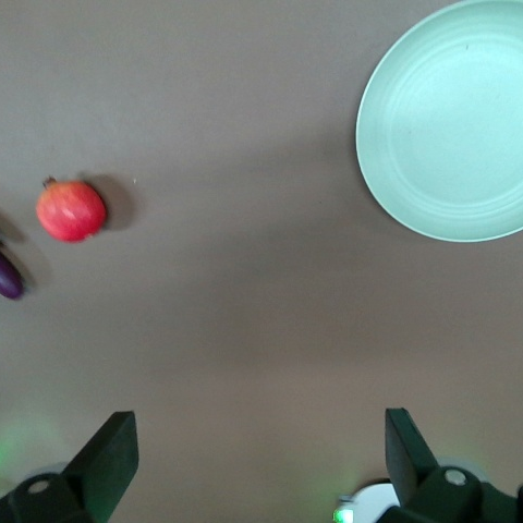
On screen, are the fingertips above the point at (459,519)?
Yes.
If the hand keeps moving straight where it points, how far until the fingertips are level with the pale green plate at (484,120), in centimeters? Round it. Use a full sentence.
In the pointing direction, the distance still to close between the jaws and the pale green plate at (484,120) is 27 cm.
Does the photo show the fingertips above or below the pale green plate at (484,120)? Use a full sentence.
In the photo, the fingertips are below the pale green plate at (484,120).
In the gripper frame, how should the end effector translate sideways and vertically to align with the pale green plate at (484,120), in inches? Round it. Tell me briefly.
Move the gripper 8 in right and 7 in up.
